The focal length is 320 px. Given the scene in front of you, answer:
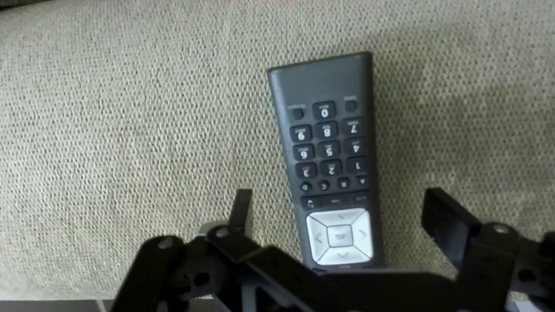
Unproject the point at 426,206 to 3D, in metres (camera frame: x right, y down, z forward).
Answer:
(0.072, 0.023, 0.155)

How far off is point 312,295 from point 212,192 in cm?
12.3

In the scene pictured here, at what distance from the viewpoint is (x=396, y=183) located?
0.176 m

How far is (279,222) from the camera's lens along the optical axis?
189 millimetres

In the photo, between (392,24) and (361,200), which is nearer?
(361,200)

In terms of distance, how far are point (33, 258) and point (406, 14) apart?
0.984 feet

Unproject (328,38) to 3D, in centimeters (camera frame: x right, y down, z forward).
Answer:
(2.8, -6.9, 18.2)

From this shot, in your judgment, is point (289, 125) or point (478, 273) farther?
point (289, 125)

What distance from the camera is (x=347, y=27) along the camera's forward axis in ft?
0.602

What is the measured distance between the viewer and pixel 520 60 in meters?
0.165

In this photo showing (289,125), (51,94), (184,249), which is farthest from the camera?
(51,94)

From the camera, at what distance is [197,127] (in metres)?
0.185

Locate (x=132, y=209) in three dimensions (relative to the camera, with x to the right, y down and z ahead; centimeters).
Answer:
(-9.3, 3.2, 20.2)

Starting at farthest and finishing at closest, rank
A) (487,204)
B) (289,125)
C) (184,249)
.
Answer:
(487,204)
(289,125)
(184,249)

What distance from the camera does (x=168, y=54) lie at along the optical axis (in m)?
0.195

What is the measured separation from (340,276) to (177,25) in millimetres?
185

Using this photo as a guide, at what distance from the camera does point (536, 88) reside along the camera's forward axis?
0.163m

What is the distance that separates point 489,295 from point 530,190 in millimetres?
129

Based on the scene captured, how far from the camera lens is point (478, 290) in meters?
0.077

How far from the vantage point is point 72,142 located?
200 millimetres

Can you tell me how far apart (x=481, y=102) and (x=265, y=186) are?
0.406ft

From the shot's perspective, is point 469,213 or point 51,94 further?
point 51,94

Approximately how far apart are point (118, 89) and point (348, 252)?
0.546 feet
